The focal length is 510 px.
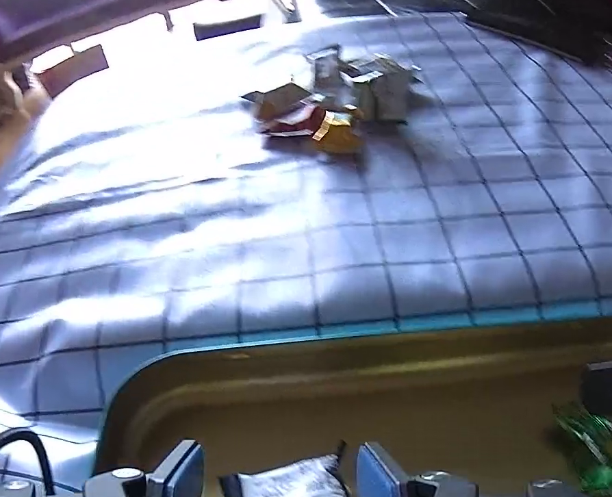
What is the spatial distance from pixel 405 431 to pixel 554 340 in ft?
0.321

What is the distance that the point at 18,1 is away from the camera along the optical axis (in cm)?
230.5

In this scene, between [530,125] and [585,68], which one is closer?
[530,125]

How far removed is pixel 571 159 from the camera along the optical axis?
13.69 inches

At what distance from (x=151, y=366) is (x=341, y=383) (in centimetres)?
9.7

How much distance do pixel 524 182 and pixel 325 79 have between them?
198mm

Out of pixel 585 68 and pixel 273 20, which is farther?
pixel 273 20

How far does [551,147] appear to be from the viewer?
1.179ft

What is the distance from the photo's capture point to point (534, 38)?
49.1 centimetres

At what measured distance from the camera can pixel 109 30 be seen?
7.708ft

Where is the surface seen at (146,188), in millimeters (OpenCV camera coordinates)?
(-120, -48, 376)

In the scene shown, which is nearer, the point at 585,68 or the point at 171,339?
the point at 171,339

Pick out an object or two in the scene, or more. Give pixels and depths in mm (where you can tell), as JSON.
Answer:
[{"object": "green candy", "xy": [589, 449], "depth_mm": 207}, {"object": "gold tray", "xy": [339, 349], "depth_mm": 253}, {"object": "cable", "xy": [10, 435]}]

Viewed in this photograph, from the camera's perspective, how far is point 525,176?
13.28 inches

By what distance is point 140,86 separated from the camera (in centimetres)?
51.9

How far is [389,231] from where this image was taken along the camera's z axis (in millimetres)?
307

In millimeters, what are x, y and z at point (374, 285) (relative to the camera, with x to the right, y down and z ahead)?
(37, 19, 275)

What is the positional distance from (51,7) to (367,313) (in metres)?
2.937
